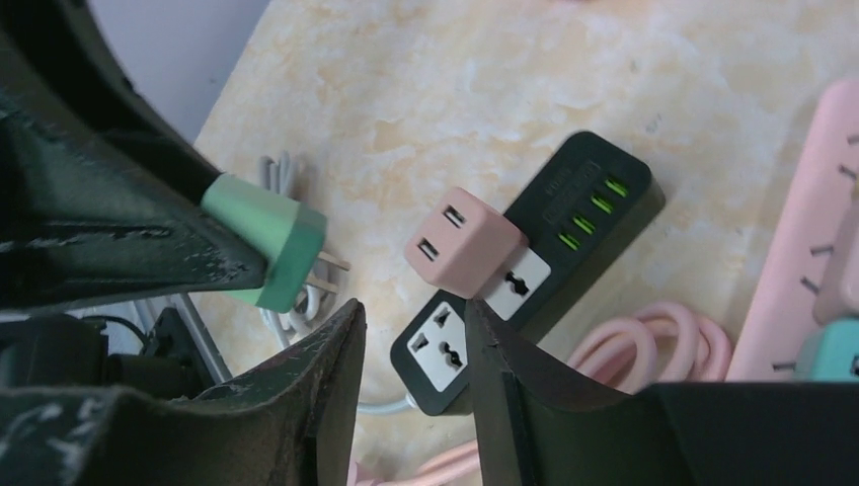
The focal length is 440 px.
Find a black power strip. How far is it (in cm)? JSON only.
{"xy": [592, 199], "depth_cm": 19.9}
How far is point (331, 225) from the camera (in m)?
0.35
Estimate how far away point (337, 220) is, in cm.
34.7
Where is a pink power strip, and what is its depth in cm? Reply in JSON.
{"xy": [779, 326], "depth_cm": 14.9}
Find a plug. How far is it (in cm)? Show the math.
Location: (466, 238)
Edges: (433, 285), (493, 210)
Span in the image = √((493 - 433)² + (285 - 210)²) = 96 px
Actual span ≈ 4.0 cm
Depth = focal length · actual span / span in the image = 440 · 4.0 / 96 = 18.3 cm
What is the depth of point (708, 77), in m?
0.21
